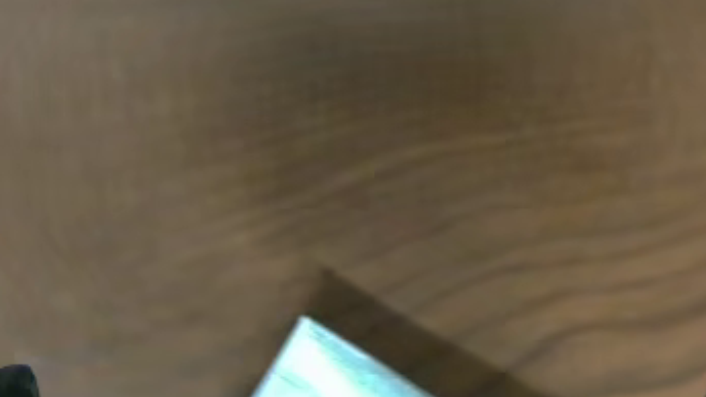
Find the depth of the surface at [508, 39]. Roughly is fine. 11 inches or so.
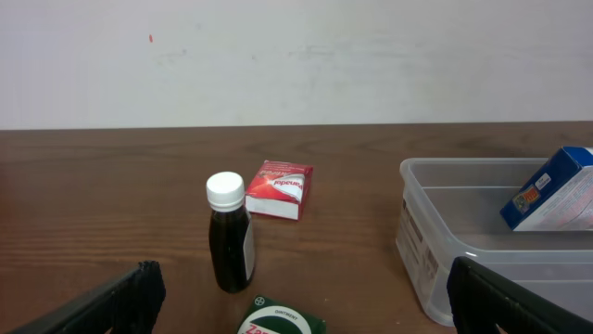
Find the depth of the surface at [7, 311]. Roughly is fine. 10 inches or so.
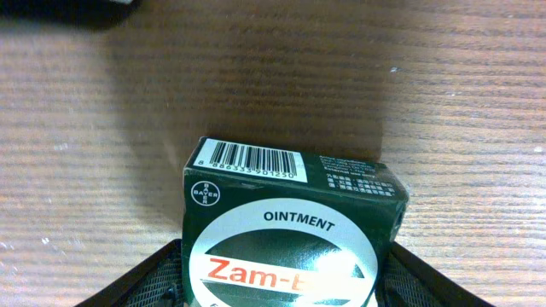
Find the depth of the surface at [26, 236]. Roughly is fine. 4 inches or so.
